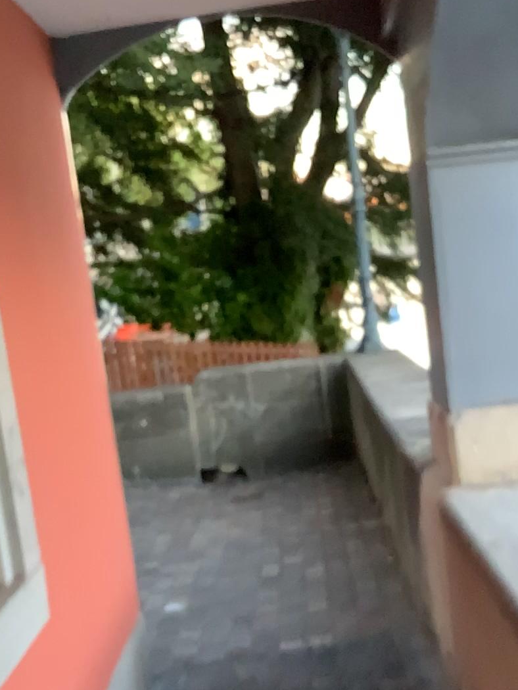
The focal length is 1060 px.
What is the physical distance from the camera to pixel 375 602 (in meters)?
4.34

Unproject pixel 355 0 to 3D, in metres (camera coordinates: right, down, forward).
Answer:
(0.29, -1.03, 3.29)

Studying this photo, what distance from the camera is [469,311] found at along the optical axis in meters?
3.04

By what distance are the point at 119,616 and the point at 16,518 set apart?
3.62 feet

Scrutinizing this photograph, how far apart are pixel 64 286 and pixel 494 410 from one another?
4.14 feet

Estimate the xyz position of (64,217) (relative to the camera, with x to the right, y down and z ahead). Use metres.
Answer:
(-0.53, -0.35, 2.95)

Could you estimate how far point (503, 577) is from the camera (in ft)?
7.22

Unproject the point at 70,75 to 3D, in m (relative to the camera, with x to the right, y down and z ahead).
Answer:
(-0.57, -0.81, 3.26)

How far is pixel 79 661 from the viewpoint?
9.08ft

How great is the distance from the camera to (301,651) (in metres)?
3.84

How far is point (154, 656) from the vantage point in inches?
156

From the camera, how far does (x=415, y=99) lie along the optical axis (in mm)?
2904

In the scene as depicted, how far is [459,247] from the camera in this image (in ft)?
9.95

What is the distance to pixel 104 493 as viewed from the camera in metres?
3.34
